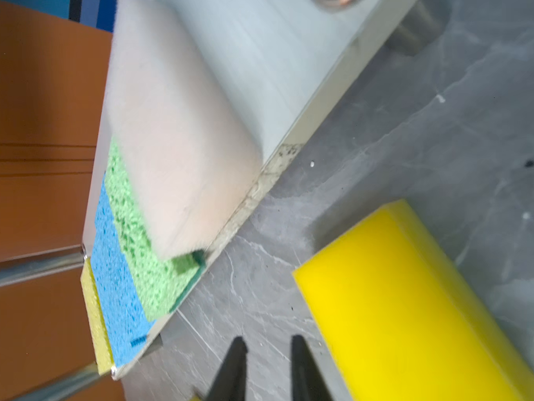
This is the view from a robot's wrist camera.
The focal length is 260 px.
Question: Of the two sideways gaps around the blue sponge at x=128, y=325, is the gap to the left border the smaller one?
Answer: yes

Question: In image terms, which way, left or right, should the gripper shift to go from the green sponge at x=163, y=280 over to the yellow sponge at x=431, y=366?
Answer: right

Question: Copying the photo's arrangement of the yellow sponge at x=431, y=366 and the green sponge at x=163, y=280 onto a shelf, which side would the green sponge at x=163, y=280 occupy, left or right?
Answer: left

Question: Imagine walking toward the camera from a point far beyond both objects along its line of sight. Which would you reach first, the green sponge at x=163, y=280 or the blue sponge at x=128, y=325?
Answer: the blue sponge

